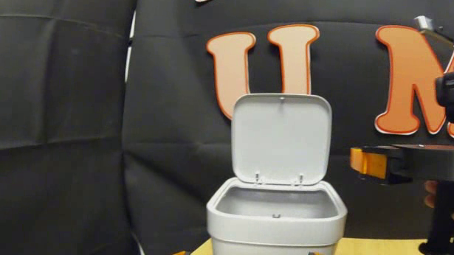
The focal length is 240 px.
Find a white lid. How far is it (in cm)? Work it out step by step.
Pixel: (279, 119)
Opposite edges: (232, 139), (330, 139)
Apparent span = 330 - 232 = 98 px
Actual span ≈ 22.9 cm
Distance = focal length × actual span / apparent span = 240 × 22.9 / 98 = 56.1 cm
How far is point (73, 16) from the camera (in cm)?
47.3
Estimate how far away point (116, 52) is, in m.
0.694
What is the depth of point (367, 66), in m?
0.568
